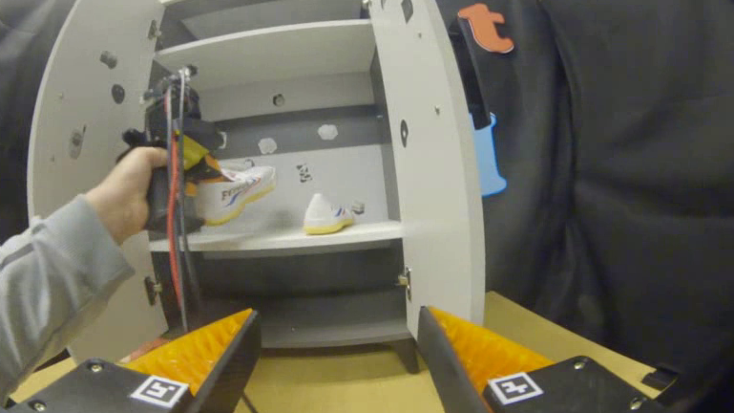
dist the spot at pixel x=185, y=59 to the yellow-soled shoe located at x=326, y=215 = 51 cm.
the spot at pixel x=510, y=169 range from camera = 96 cm.
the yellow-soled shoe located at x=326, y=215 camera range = 52 cm.
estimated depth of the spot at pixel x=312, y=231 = 53 cm.
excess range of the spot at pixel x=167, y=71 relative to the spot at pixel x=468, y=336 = 42 cm.
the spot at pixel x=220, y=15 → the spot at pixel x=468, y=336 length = 86 cm.
